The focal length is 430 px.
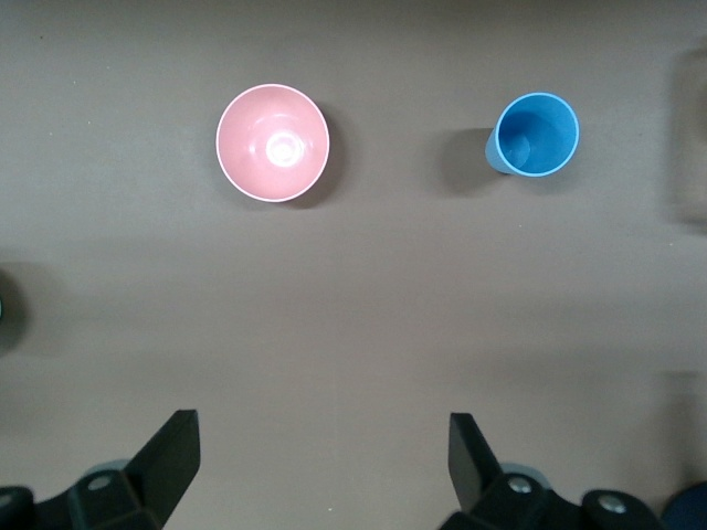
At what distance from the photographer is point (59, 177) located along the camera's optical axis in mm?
575

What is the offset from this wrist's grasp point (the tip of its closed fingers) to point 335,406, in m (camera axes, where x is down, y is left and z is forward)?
(0.133, 0.018, 0.423)

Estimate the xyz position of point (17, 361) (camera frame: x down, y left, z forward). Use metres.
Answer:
(0.137, 0.491, 0.612)

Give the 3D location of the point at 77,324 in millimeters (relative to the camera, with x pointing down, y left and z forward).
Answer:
(81, 394, 599)

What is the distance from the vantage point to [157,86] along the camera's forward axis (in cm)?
55.1

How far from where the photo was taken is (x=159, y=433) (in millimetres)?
130

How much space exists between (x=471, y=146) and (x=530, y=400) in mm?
342

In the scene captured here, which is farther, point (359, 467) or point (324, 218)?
point (359, 467)

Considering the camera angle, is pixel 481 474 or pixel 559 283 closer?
pixel 481 474

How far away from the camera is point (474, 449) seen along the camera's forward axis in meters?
0.12

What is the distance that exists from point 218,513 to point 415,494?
291 millimetres

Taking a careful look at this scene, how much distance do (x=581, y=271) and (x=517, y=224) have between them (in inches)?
4.00

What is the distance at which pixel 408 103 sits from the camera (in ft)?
1.74

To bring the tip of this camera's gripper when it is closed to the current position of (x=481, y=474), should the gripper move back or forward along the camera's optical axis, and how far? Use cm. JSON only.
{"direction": "back", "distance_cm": 5.1}

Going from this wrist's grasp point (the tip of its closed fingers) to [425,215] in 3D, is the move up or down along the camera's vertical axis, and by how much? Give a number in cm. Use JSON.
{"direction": "up", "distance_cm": 12.5}

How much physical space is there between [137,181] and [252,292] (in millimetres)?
213

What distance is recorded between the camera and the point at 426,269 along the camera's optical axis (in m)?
0.56

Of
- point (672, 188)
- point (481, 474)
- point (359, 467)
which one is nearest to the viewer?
point (481, 474)

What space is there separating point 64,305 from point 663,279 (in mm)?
803

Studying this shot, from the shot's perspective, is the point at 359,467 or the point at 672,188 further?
the point at 359,467

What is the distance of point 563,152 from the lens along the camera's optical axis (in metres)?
0.45

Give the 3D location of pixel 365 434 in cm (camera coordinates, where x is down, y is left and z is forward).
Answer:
(23.2, -1.2, 58.9)

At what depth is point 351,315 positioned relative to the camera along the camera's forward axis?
1.868 ft

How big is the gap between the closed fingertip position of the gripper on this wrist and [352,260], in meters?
0.40

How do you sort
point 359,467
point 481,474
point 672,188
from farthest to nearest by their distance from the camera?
point 359,467 > point 672,188 > point 481,474

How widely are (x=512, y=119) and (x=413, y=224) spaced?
0.17 m

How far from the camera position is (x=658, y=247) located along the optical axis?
0.53 m
